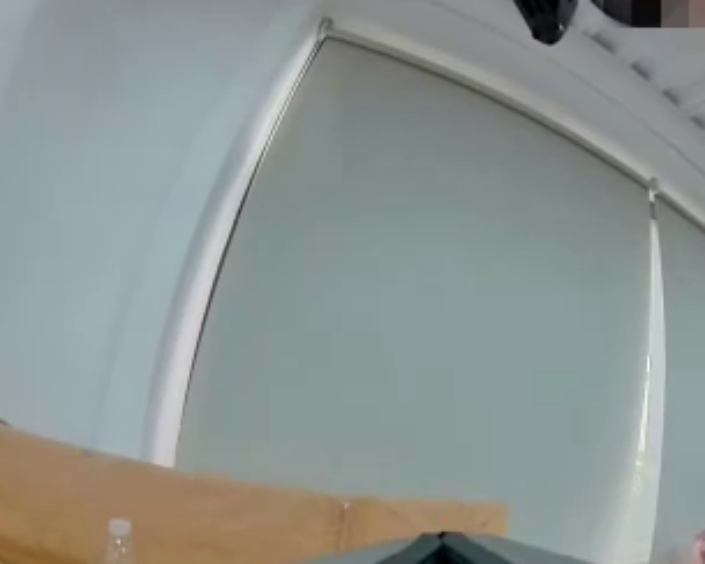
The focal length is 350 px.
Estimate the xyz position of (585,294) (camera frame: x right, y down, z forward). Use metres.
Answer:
(0.923, 0.013, 1.202)

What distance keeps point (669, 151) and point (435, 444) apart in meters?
1.941

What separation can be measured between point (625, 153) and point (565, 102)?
1.426 feet

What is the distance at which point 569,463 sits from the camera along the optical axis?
960mm

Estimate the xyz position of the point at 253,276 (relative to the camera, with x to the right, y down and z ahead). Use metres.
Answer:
(-0.283, -0.021, 1.038)

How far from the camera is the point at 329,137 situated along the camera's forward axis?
125.0 centimetres

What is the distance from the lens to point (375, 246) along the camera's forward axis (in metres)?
1.131

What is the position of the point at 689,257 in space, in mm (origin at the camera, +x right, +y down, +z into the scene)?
(1842, -256, 1409)

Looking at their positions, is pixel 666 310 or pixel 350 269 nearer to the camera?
pixel 350 269

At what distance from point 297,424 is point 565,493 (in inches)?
37.99

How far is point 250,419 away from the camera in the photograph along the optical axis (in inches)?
35.54

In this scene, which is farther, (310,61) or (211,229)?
(310,61)

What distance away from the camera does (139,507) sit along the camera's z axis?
0.598m

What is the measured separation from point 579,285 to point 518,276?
30.0 centimetres

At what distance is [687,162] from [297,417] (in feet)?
7.505

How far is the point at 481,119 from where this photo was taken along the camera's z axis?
1408 mm

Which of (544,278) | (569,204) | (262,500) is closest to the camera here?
(262,500)

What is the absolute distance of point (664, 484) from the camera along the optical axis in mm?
947

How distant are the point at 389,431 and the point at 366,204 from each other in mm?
721

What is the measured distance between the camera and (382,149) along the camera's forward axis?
4.145ft

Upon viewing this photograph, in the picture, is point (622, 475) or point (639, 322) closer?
point (622, 475)

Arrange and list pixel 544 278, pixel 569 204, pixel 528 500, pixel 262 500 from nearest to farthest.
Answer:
pixel 262 500, pixel 528 500, pixel 544 278, pixel 569 204

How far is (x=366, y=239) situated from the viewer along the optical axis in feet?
3.720
